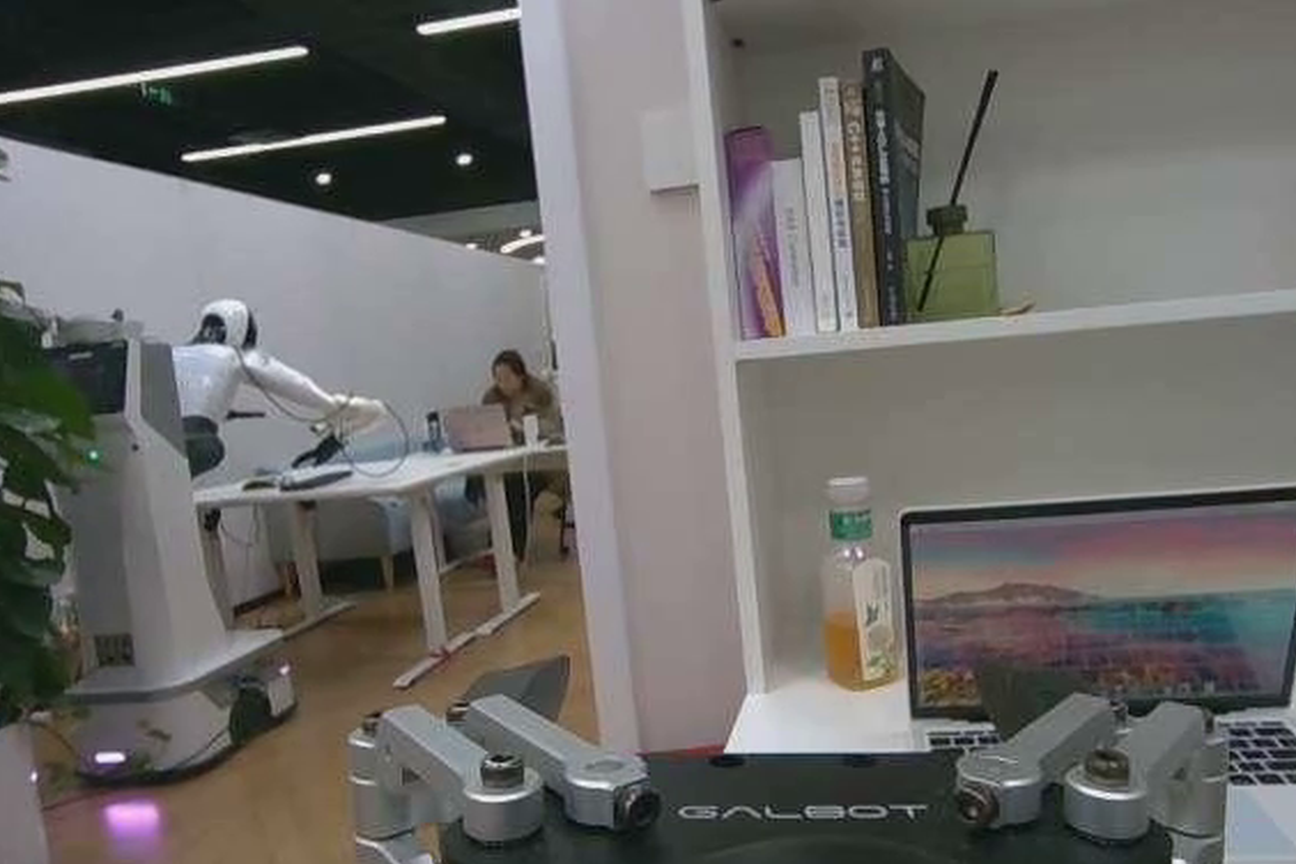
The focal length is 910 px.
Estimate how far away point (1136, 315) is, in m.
0.778
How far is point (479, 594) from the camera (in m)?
4.530
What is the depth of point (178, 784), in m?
2.606
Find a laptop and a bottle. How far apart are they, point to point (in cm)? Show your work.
Laptop: pixel (472, 426), depth ≈ 483.3 cm
Bottle: pixel (853, 575), depth ≈ 85.3 cm
Difference in the image plane ≈ 152.0 cm
Depth difference = 483.3 - 85.3 = 398.0 cm
Straight-line distance = sqrt(difference in the image plane^2 + depth difference^2) = sqrt(152.0^2 + 398.0^2) = 426.0 cm
